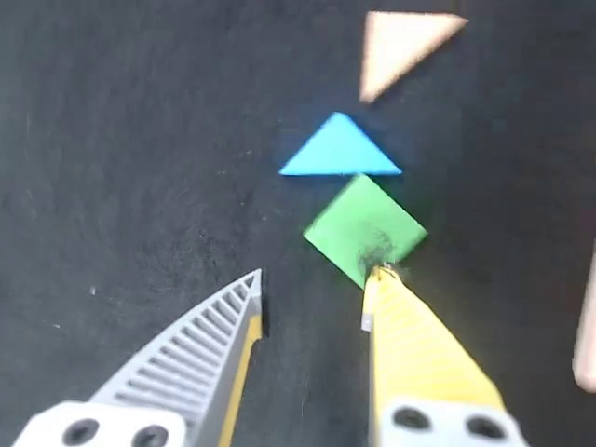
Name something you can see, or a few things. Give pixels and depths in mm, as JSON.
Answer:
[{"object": "green square", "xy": [362, 227], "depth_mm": 171}]

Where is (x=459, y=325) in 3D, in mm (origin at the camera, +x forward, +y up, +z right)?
(178, -45, 72)

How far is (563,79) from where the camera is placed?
16.5cm

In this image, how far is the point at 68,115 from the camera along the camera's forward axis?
18.1 cm

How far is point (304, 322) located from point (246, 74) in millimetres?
107

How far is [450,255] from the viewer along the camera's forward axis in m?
0.175

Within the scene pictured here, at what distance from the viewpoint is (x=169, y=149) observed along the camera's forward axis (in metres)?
0.179

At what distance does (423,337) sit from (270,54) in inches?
4.95

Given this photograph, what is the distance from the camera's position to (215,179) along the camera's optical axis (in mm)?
179

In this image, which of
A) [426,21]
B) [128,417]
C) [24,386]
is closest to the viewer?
[128,417]

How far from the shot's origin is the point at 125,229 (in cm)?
18.4

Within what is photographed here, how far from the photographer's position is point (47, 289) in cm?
19.0

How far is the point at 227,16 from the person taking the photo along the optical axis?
174mm

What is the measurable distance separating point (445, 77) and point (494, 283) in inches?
3.37

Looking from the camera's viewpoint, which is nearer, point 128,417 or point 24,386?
point 128,417

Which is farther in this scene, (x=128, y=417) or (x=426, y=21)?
(x=426, y=21)

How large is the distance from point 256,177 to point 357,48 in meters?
0.065

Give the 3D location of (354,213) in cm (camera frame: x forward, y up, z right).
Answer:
(17.0, 0.2, 2.7)
